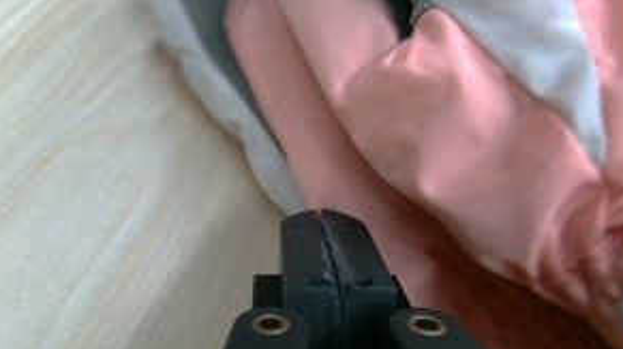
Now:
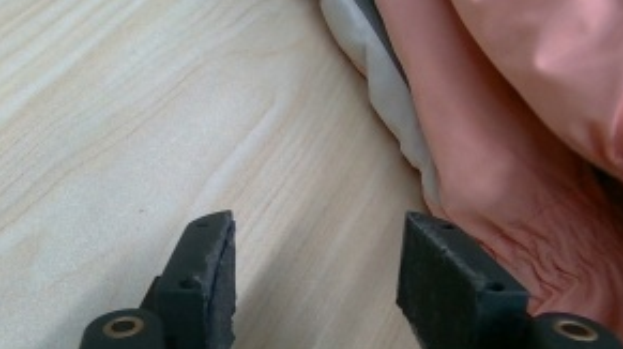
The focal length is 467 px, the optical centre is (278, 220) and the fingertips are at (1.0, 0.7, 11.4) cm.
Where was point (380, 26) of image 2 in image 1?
[248, 94]
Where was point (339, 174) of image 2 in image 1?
[226, 274]
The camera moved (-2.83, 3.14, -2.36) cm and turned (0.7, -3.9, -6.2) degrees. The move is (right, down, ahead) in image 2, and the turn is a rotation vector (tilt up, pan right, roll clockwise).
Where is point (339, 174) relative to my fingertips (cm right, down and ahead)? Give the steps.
Match in image 1: (226, 274)
Lens distortion: small
With the camera's turn undone = (226, 274) rotated by (-0.7, 3.9, 6.2) degrees = (252, 275)
Disparity in y = 275 - 174 = 101 px
Pixels from centre = 275 - 220 = 55 px
Depth = (focal length * move down - pixels from centre * move ahead) / disparity = (467 * 3.14 - 55 * (-2.36)) / 101 = (1466.38 - (-129.8)) / 101 = 1596.18 / 101 = 15.8 cm
Right of the camera = (x - centre x) * depth / focal length = (339 - 278) * 15.8 / 467 = 2.1 cm
Down from the camera = (y - centre y) * depth / focal length = (174 - 220) * 15.8 / 467 = -1.6 cm
From the fingertips = (right, down, depth) - fingertips = (2.1, -1.6, 15.8) - (1.0, 0.7, 11.4) = (1.1, -2.3, 4.4) cm
Between the fingers? no
